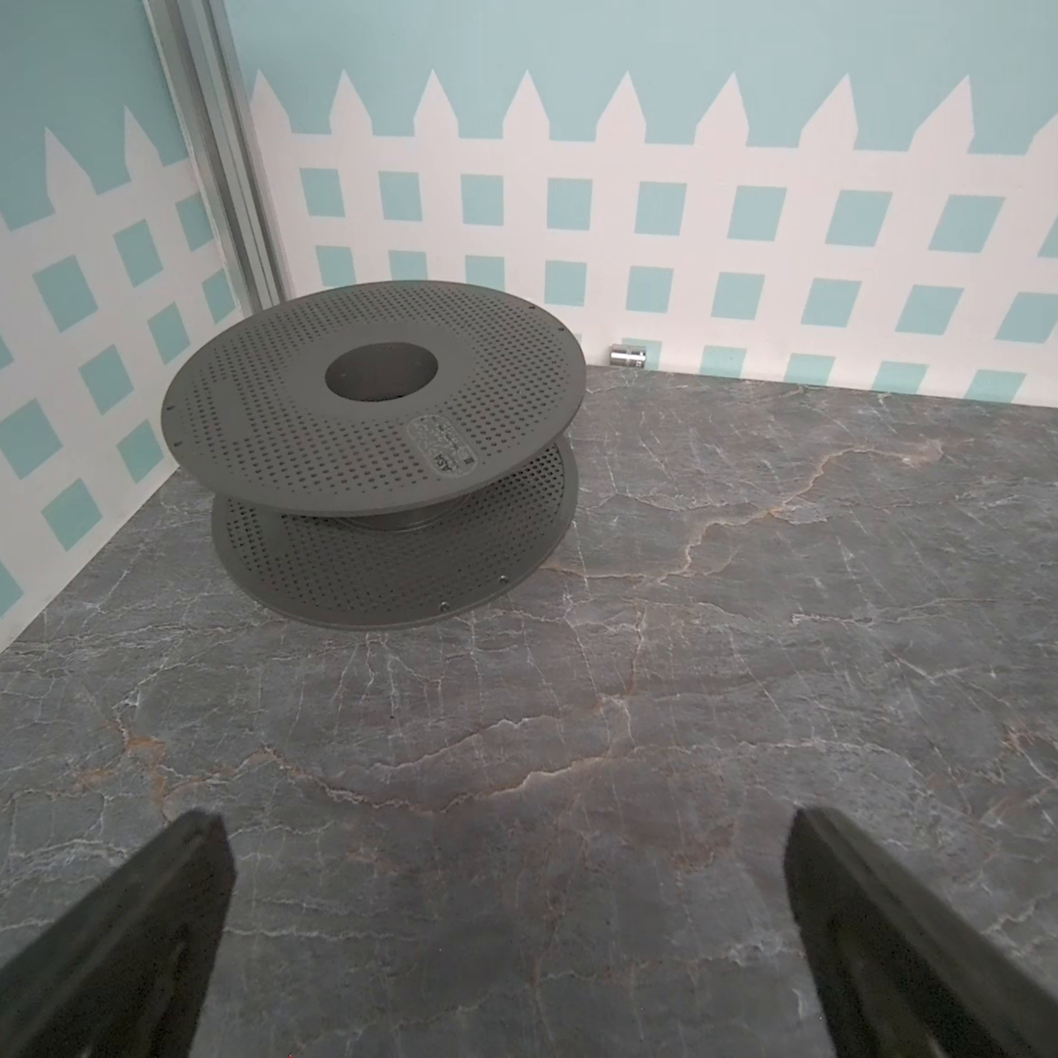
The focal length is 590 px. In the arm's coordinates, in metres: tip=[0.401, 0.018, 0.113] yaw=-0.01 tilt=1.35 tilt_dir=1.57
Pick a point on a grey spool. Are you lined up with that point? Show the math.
Grey spool: at (378, 429)
Going straight down, the gripper lands at: (509, 1020)
Error right in the picture ≈ -0.050 m
Error up in the picture ≈ 0.169 m
Picture right, in the arm's axes = (cos(yaw), sin(yaw)) = (cos(-0.01), sin(-0.01)) = (1.000, -0.010)
Picture up, in the arm's axes = (-sin(yaw), cos(yaw)) = (0.010, 1.000)
Move = error right · picture right + error up · picture up = -0.050 · (1.000, -0.010) + 0.169 · (0.010, 1.000) = (-0.048, 0.170) m
Target = tip + move = (0.401, 0.018) + (-0.048, 0.170) = (0.353, 0.188) m
Length of the move = √((-0.048)² + 0.170²) = 0.177 m
Lined up (within 0.02 m)? 0.177 ≥ 0.02, so no
